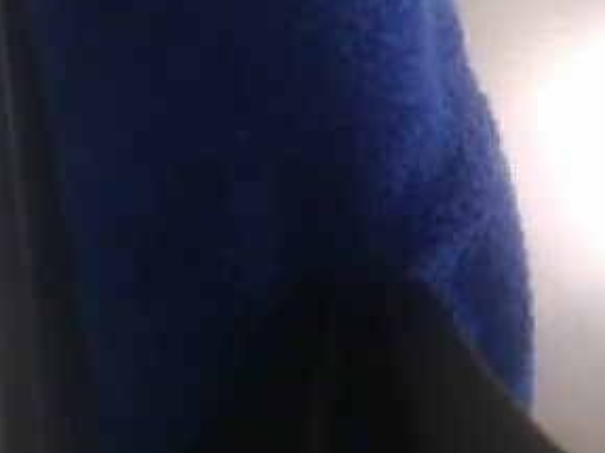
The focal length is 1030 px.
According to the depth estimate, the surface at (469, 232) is 5.1 inches from the camera.
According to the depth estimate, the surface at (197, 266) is 4.6 inches from the camera.
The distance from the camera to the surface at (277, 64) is 4.4 inches.
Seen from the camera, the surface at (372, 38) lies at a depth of 4.5 inches.
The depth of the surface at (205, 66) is 4.4 inches.
